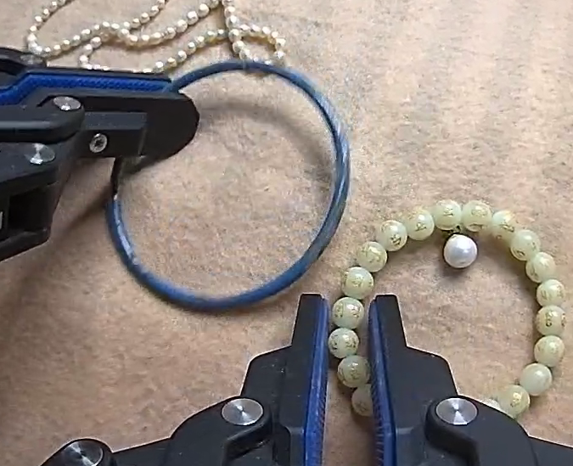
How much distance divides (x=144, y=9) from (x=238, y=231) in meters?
0.10

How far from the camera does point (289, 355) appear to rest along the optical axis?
10.1cm

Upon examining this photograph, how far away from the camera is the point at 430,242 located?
12.9cm

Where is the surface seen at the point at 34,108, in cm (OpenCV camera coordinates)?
(-5.7, -2.6, 10.6)

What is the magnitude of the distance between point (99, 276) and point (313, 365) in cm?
7.3

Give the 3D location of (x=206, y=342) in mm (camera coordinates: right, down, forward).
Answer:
(-20, 28, 130)

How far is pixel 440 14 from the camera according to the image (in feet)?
0.50

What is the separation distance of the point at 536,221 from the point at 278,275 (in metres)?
0.07

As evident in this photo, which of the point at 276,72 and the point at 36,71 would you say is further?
the point at 276,72

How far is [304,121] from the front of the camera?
0.482 feet

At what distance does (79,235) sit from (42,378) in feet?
0.14

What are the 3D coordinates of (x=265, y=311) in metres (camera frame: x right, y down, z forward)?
(-0.005, 0.020, 0.130)

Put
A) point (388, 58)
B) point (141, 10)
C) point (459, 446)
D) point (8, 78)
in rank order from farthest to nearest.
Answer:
point (141, 10), point (388, 58), point (8, 78), point (459, 446)

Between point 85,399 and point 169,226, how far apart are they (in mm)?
54

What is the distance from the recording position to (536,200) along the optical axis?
129 millimetres

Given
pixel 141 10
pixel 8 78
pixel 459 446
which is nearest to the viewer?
pixel 459 446

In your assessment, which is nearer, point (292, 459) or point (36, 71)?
point (292, 459)

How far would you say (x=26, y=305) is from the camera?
14.0 centimetres

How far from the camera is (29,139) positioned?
0.10m

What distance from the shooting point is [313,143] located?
0.473 ft

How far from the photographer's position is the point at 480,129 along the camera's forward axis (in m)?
0.14

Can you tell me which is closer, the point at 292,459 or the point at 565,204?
the point at 292,459
